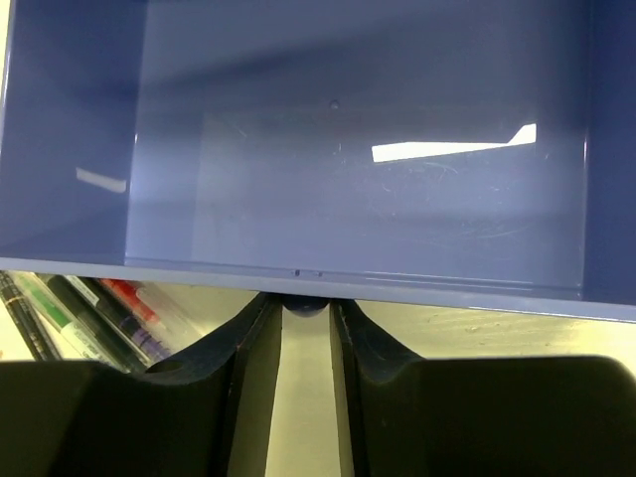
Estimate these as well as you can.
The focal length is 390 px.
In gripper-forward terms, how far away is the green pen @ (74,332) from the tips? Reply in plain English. Measured along the approach axis, the fingertips are short of the green pen @ (74,332) by 1.7 cm.
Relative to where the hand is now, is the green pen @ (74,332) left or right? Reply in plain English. Compared with the jaws, the green pen @ (74,332) is off to the left.
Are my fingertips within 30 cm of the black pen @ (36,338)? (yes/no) yes
